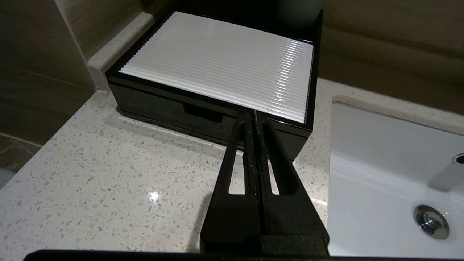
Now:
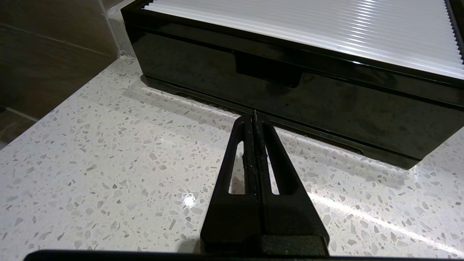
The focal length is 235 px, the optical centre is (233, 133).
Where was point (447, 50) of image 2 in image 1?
[300, 101]
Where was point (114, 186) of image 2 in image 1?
[109, 189]
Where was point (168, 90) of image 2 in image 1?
[138, 119]
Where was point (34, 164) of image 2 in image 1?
[48, 179]
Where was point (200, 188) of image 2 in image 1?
[165, 186]
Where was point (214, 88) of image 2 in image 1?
[171, 120]
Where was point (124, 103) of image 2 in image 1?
[106, 130]
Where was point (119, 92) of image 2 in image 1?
[101, 121]
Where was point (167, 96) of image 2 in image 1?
[138, 123]
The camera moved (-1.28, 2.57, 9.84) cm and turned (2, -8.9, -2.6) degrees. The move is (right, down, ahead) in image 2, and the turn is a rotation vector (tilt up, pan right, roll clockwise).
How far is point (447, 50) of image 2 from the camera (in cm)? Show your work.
In image 1: (300, 101)
Lens distortion: small
Corrected for the turn = (300, 101) rotated by (-2, 8.9, 2.6) degrees = (343, 112)
Disparity in x = 343 - 447 = -104 px
Pixels from centre = 343 - 233 = 110 px
Depth = (focal length × move right - pixels from centre × move ahead) / disparity = (235 × (-1.28) - 110 × 9.84) / (-104) = (-300.8 - 1082.4) / (-104) = -1383.2 / (-104) = 13.3 cm
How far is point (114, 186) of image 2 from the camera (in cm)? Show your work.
In image 1: (109, 189)
Lens distortion: small
Corrected for the turn = (109, 189) rotated by (-2, 8.9, 2.6) degrees = (149, 189)
Disparity in x = 149 - 114 = 35 px
Pixels from centre = 149 - 233 = -84 px
Depth = (focal length × move right - pixels from centre × move ahead) / disparity = (235 × (-1.28) - (-84) × 9.84) / 35 = (-300.8 - (-826.56)) / 35 = 525.76 / 35 = 15.0 cm
